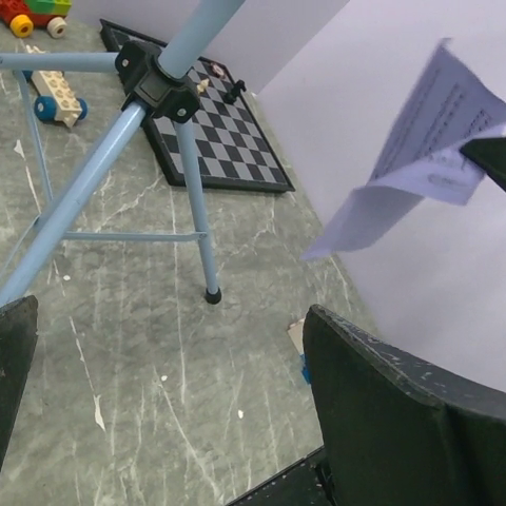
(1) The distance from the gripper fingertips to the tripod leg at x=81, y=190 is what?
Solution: 5.9 inches
